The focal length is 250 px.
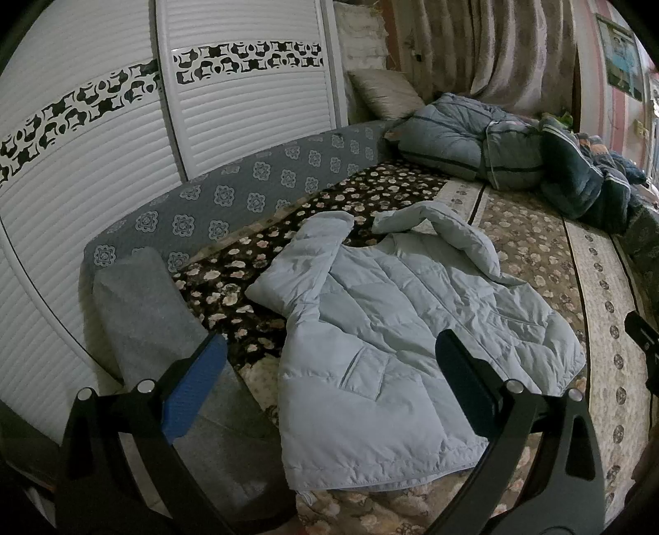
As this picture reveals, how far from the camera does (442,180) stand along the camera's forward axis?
1079mm

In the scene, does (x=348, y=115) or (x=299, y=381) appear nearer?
(x=299, y=381)

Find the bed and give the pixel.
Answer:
(535, 247)

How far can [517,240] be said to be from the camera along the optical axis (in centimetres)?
63.8

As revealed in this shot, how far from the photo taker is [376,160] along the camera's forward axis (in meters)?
1.299

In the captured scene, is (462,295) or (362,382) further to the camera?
(462,295)

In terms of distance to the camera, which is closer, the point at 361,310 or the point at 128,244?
the point at 361,310

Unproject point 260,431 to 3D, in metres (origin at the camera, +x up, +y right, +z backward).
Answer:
(-0.234, -0.091, -0.292)

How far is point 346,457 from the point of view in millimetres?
208

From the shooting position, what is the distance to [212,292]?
0.618 metres

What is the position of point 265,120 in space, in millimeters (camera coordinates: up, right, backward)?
(731, -304, -1125)

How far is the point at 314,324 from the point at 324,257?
209 mm

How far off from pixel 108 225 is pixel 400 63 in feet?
7.895

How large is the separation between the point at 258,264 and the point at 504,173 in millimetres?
1107

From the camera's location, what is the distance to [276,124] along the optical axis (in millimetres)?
1179

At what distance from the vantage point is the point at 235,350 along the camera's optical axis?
427mm

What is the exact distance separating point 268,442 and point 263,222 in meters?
0.762

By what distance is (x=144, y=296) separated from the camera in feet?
1.583
